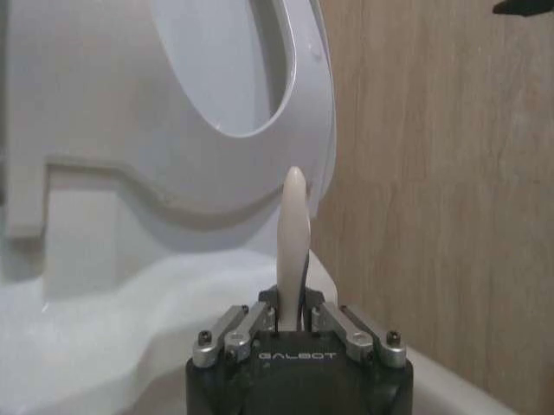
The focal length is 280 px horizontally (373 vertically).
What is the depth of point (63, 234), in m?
0.218
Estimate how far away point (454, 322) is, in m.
0.591
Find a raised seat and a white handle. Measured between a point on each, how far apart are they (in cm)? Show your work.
Raised seat: pixel (173, 173), depth ≈ 27.4 cm
White handle: pixel (293, 233), depth ≈ 19.7 cm
Offset across the image ≈ 11.9 cm
Depth offset = 27.4 - 19.7 = 7.7 cm
Straight-line distance = √(offset across the image² + depth offset²) = √(11.9² + 7.7²) = 14.2 cm
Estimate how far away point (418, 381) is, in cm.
29.4
